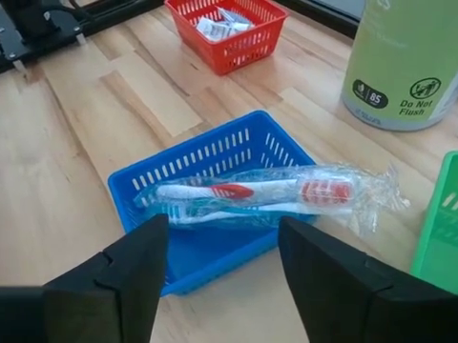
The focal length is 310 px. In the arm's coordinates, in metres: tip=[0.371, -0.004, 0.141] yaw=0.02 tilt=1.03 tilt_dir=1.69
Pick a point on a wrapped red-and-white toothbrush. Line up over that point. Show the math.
Wrapped red-and-white toothbrush: at (265, 194)
Going straight down, the gripper lands at: (247, 324)
Offset right in the picture ≈ 0.021 m
Offset up in the picture ≈ 0.069 m
Picture right, in the arm's axes = (cos(yaw), sin(yaw)) = (cos(0.02), sin(0.02)) = (1.000, 0.020)
Picture up, in the arm's axes = (-sin(yaw), cos(yaw)) = (-0.020, 1.000)
Move = offset right × picture right + offset up × picture up = 0.021 × (1.000, 0.020) + 0.069 × (-0.020, 1.000) = (0.020, 0.069) m
Target = tip + move = (0.371, -0.004) + (0.020, 0.069) = (0.391, 0.065) m
Length of the move = √(0.020² + 0.069²) = 0.072 m
Lined up to begin with (within 0.02 m)? 0.072 ≥ 0.02, so no
